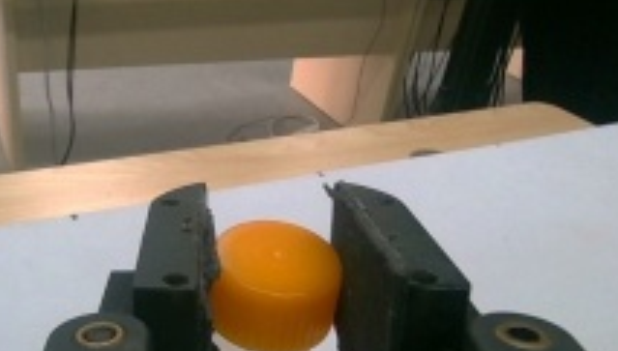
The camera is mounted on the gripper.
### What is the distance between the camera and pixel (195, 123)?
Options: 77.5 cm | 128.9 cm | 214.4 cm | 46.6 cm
214.4 cm

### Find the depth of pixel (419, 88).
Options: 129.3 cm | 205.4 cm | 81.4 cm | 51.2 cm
205.4 cm

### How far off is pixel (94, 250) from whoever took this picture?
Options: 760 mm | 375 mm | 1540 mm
375 mm

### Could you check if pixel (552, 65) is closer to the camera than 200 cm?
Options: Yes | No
Yes

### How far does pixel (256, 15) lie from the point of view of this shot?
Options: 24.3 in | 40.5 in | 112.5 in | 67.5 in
67.5 in

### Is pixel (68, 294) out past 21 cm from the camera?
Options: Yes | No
Yes

